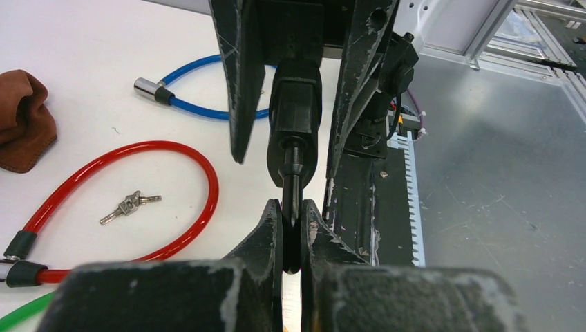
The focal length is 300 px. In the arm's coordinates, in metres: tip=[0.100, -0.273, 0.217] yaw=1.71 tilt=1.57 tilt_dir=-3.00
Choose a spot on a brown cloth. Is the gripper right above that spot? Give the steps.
Brown cloth: pixel (27, 122)
Spot straight below the gripper: (293, 204)
Error right in the image: about -0.332 m
Error up in the image: about 0.210 m
Image right, in the arm's axes = (cos(yaw), sin(yaw)) = (cos(1.71), sin(1.71)) = (-0.139, 0.990)
Image up, in the arm's axes = (-sin(yaw), cos(yaw)) = (-0.990, -0.139)
Move = error right * image right + error up * image up = -0.332 * (-0.139, 0.990) + 0.210 * (-0.990, -0.139) = (-0.162, -0.358) m
Goal = tip + move = (0.100, -0.273) + (-0.162, -0.358) = (-0.062, -0.631) m
Distance to move = sqrt((-0.162)^2 + (-0.358)^2) = 0.393 m
Lined up (within 0.02 m)? 0.393 >= 0.02, so no
